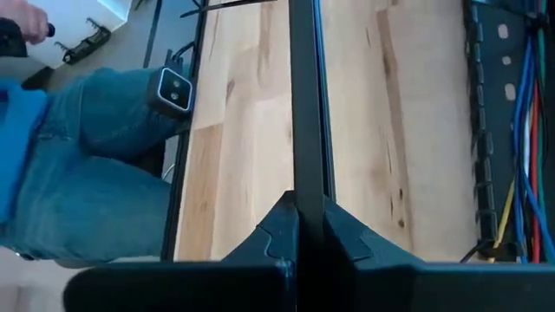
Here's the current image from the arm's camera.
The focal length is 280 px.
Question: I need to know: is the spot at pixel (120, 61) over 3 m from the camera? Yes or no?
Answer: no

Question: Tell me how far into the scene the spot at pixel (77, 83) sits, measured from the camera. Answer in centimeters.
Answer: 62.9 cm

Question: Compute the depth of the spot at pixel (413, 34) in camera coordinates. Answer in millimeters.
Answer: 235 mm

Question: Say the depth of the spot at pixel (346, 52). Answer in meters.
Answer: 0.264 m

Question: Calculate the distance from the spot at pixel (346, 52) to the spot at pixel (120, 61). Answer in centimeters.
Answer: 223.6 cm

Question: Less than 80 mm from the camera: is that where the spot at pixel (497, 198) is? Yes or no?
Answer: no

